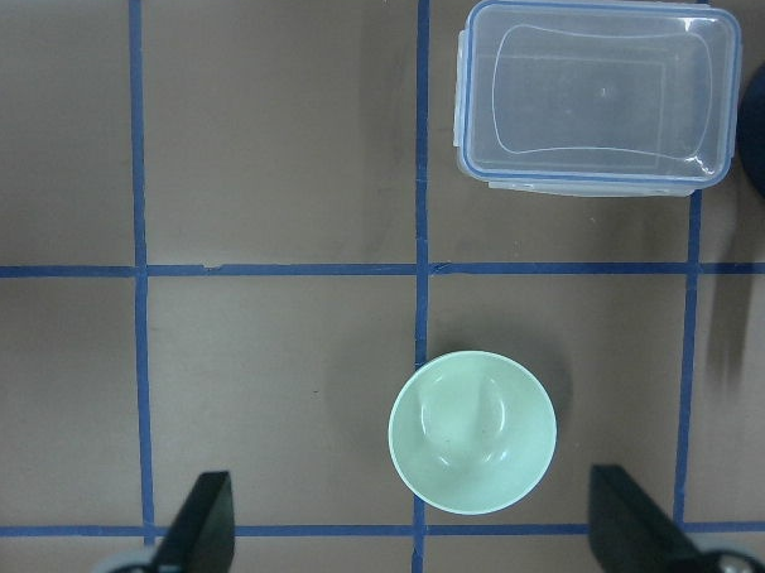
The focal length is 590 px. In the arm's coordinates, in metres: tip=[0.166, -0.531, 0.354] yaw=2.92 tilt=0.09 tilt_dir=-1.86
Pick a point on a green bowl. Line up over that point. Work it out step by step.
Green bowl: pixel (471, 420)
Going straight down, the gripper lands at: (376, 325)
Error right in the picture ≈ 0.082 m
Error up in the picture ≈ -0.087 m
Picture right, in the arm's axes = (cos(yaw), sin(yaw)) = (cos(2.92), sin(2.92)) = (-0.976, 0.220)
Picture up, in the arm's axes = (-sin(yaw), cos(yaw)) = (-0.220, -0.976)
Move = error right × picture right + error up × picture up = 0.082 × (-0.976, 0.220) + (-0.087) × (-0.220, -0.976) = (-0.061, 0.103) m
New position = tip + move = (0.166, -0.531) + (-0.061, 0.103) = (0.105, -0.428) m
Distance to move = √((-0.061)² + 0.103²) = 0.120 m
Already lined up (within 0.02 m)? 0.120 ≥ 0.02, so no
